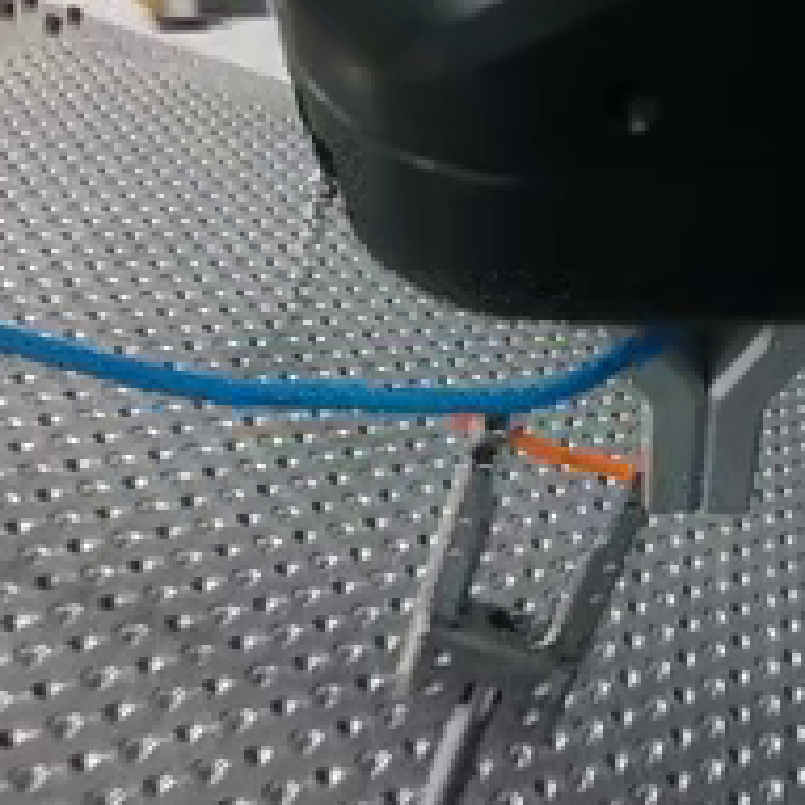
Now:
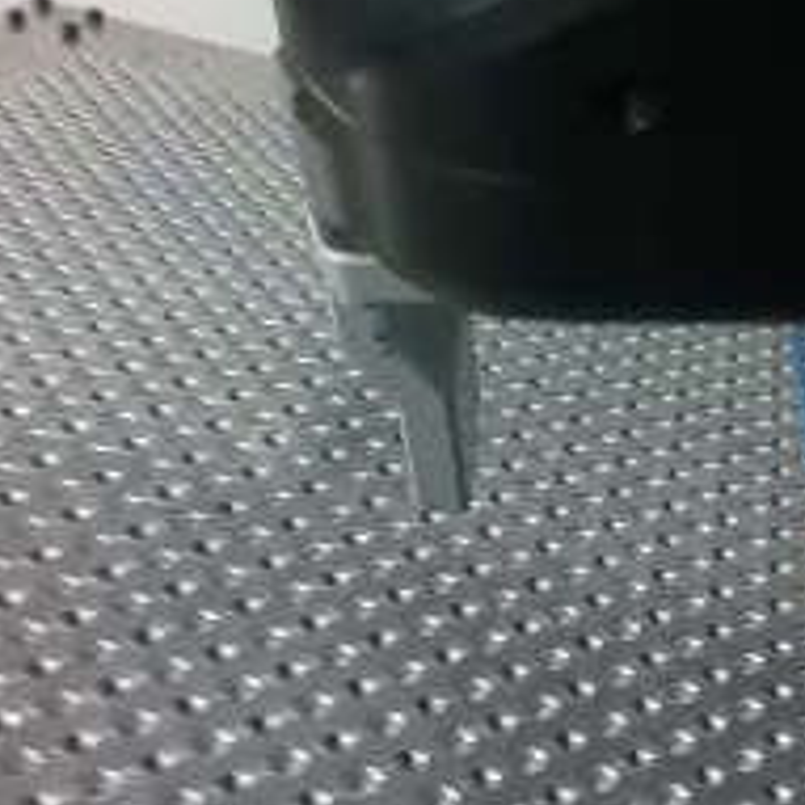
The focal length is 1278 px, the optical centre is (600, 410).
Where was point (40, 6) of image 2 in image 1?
[26, 0]
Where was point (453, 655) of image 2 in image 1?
[339, 482]
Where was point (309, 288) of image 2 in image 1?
[246, 230]
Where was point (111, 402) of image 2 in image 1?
[77, 287]
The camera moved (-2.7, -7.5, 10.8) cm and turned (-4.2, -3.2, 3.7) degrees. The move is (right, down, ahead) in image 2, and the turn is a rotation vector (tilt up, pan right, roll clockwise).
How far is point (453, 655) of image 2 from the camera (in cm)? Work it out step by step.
In image 1: (339, 482)
Lens distortion: small
With the camera's turn undone = (339, 482) rotated by (4.2, 3.2, -3.7) degrees = (415, 402)
Disparity in y = 402 - 655 = -253 px
Pixels from centre = 402 - 410 = -8 px
Depth = (focal length * move down - pixels from centre * move ahead) / disparity = (1278 * (-7.5) - (-8) * 10.8) / (-253) = (-9585 - (-86.4)) / (-253) = -9498.6 / (-253) = 37.5 cm
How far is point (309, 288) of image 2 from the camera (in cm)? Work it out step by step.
In image 1: (246, 230)
Lens distortion: small
With the camera's turn undone = (246, 230) rotated by (4.2, 3.2, -3.7) degrees = (304, 158)
Disparity in y = 158 - 288 = -130 px
Pixels from centre = 158 - 410 = -252 px
Depth = (focal length * move down - pixels from centre * move ahead) / disparity = (1278 * (-7.5) - (-252) * 10.8) / (-130) = (-9585 - (-2721.6)) / (-130) = -6863.4 / (-130) = 52.8 cm
